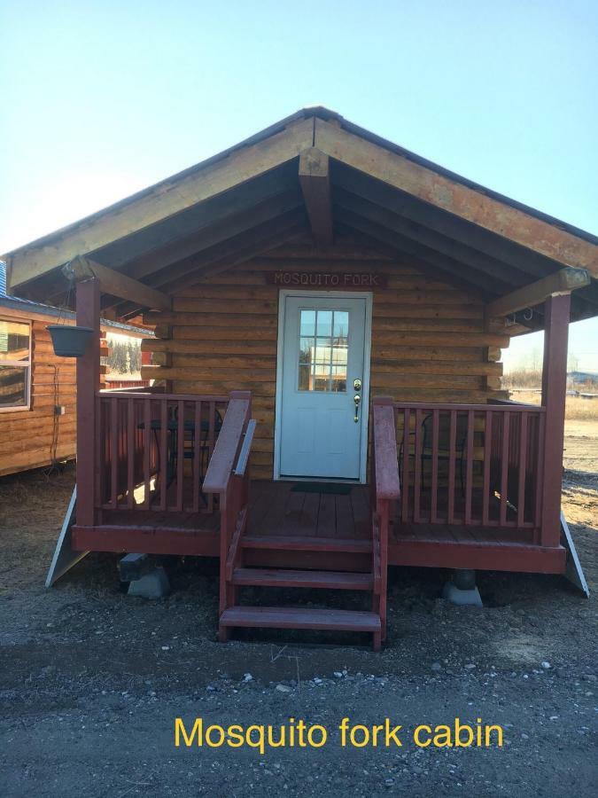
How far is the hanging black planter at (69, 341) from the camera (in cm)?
429.3
